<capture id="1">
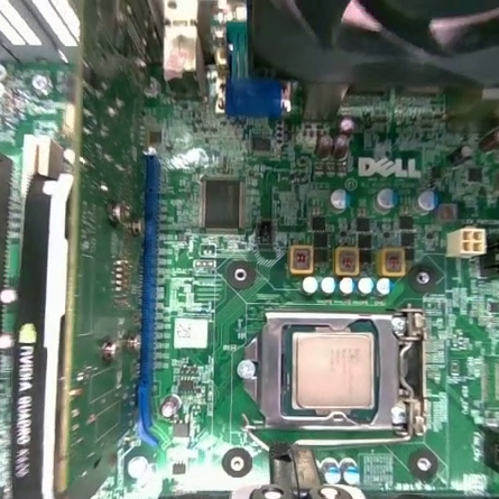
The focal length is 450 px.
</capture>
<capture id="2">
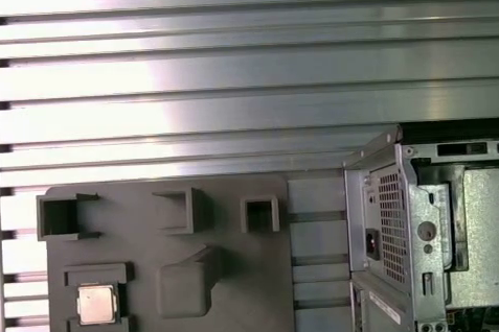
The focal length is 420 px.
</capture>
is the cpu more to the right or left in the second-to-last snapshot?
right
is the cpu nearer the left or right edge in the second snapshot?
left
